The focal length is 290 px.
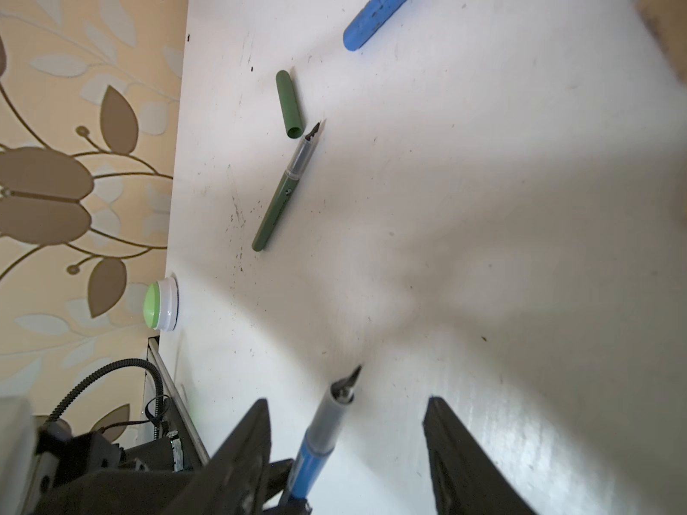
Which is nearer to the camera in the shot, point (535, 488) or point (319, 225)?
point (535, 488)

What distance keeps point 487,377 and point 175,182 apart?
58.5 cm

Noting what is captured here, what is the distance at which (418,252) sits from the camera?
0.144m

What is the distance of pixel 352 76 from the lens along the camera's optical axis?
7.28 inches

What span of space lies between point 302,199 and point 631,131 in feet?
0.594

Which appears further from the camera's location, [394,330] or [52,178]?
[52,178]

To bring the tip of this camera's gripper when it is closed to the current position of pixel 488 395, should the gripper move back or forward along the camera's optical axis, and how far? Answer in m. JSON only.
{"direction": "forward", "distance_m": 0.023}

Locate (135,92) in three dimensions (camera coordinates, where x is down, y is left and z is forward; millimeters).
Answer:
(-298, 399, 555)

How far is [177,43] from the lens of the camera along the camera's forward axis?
0.586 m

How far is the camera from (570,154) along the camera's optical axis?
0.099 m

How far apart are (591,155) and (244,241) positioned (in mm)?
278

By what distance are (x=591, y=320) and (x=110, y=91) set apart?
2.424ft

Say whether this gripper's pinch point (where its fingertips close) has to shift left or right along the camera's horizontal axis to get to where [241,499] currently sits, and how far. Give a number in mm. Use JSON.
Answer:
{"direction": "left", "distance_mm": 26}

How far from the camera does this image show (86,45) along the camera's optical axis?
50.2 centimetres

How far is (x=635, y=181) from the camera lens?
8.7 centimetres

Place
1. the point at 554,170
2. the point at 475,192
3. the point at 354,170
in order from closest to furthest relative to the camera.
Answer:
1. the point at 554,170
2. the point at 475,192
3. the point at 354,170

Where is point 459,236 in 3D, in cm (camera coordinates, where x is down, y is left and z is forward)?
(-0.9, -5.2, 12.8)

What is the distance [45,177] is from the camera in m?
0.496

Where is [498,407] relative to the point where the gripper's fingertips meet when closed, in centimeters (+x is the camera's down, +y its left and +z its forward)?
(0.8, -6.1, 2.0)

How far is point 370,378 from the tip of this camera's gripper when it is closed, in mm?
73

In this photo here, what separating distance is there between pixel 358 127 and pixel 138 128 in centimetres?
58.9

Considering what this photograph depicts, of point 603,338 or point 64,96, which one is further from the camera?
point 64,96

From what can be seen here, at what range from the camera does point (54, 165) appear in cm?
50.0

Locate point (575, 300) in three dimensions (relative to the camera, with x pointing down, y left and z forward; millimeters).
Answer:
(14, -79, 97)

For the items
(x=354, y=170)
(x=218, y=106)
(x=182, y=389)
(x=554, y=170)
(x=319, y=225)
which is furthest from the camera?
(x=182, y=389)

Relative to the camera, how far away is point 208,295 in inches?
14.79

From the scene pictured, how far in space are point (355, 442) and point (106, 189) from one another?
0.631 m
